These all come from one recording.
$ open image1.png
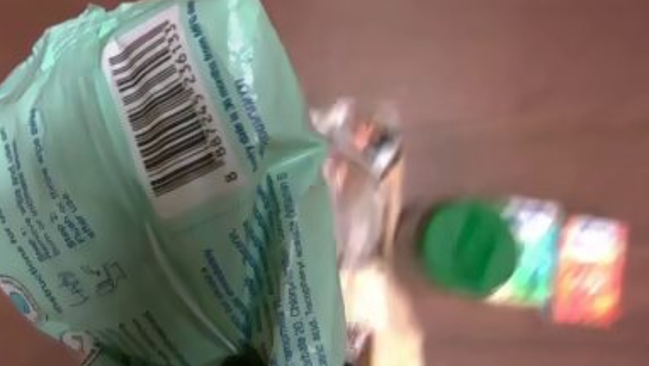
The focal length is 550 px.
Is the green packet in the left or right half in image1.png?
left
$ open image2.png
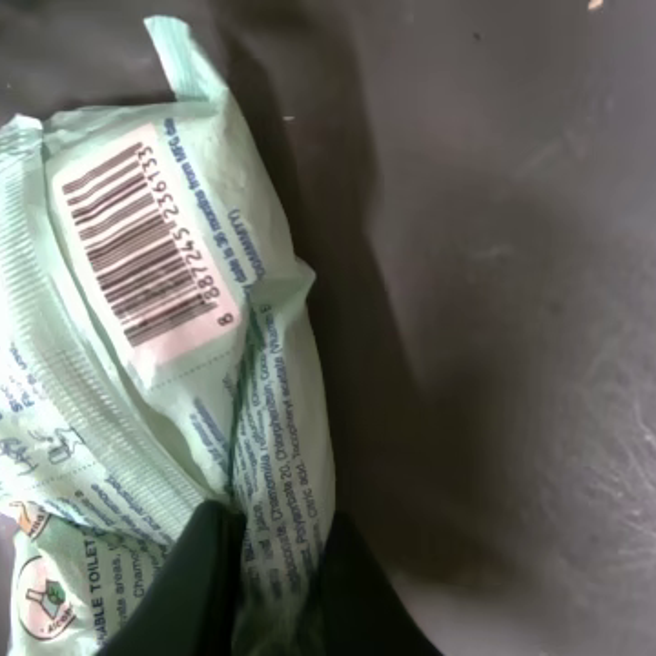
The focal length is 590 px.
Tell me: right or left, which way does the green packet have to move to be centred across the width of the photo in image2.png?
right
